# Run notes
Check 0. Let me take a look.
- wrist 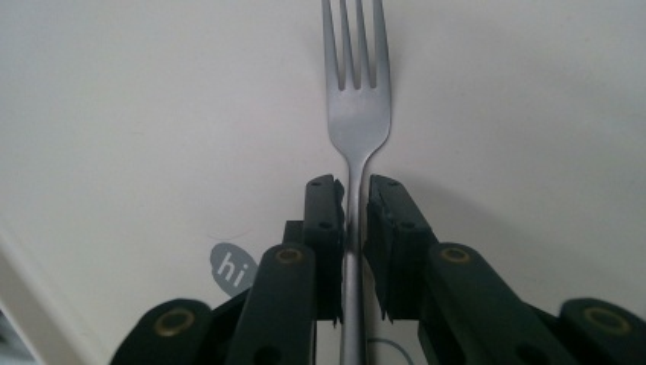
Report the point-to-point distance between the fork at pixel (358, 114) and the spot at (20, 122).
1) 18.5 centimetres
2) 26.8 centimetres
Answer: 1
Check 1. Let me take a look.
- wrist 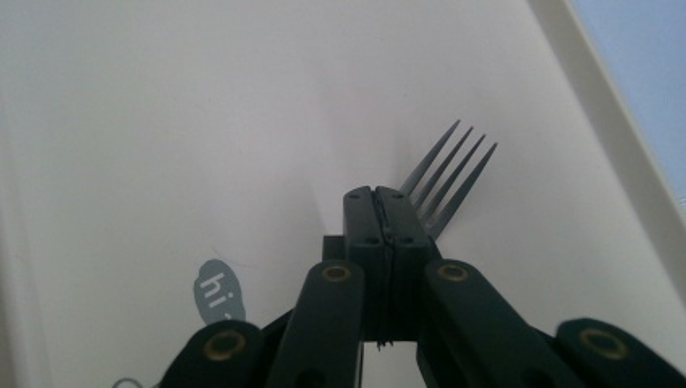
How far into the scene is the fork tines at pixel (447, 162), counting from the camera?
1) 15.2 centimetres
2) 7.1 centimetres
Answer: 1
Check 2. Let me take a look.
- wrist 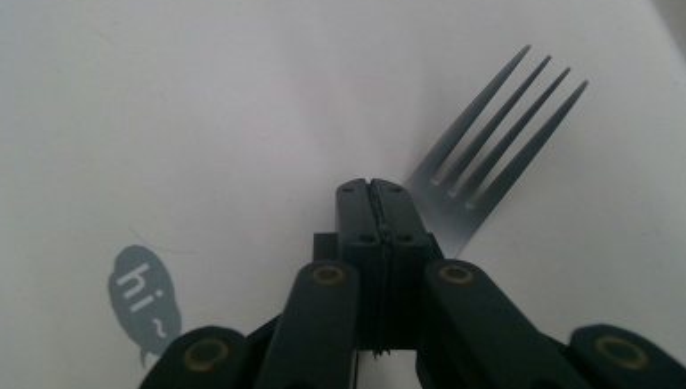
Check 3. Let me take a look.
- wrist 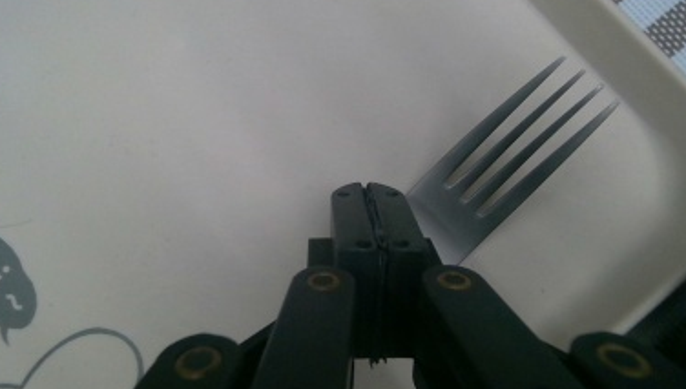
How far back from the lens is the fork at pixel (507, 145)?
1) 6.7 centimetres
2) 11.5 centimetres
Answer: 2
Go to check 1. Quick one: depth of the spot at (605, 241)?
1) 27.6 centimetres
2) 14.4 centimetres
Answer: 2
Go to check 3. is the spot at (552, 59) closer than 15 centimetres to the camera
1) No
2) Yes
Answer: 2
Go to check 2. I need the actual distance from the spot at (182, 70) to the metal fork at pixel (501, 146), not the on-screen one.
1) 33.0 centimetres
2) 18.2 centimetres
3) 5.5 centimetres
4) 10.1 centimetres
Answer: 4
